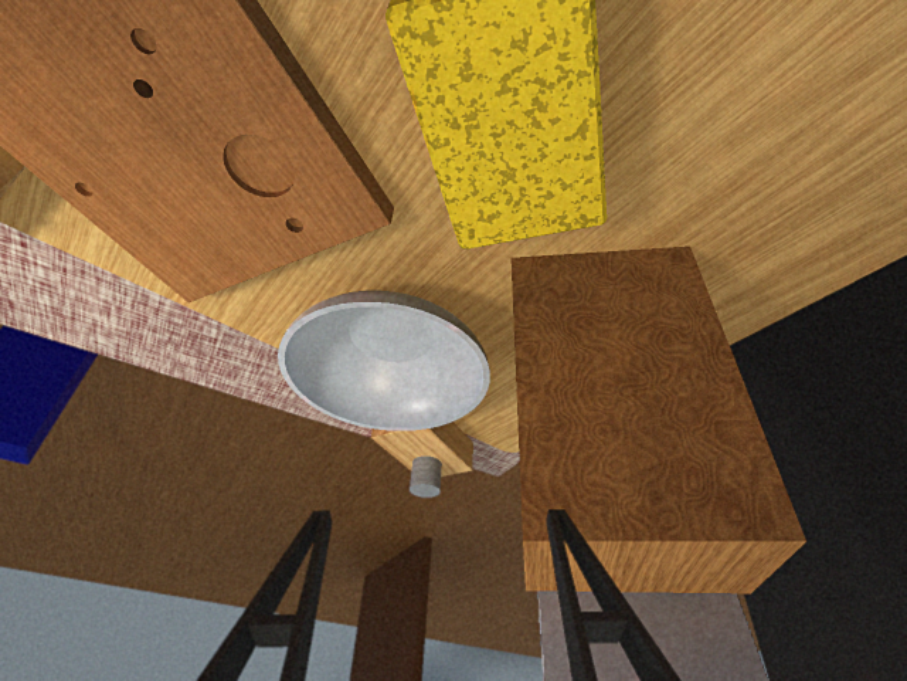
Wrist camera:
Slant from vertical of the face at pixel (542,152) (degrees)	90 deg
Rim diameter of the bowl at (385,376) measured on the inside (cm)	11.7 cm
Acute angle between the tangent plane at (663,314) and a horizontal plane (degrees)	90 deg
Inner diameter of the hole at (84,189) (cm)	0.8 cm
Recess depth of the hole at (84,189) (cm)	0.4 cm
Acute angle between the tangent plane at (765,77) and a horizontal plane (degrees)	0 deg
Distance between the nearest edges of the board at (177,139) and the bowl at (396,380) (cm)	2.4 cm
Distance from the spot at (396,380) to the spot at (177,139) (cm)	19.1 cm
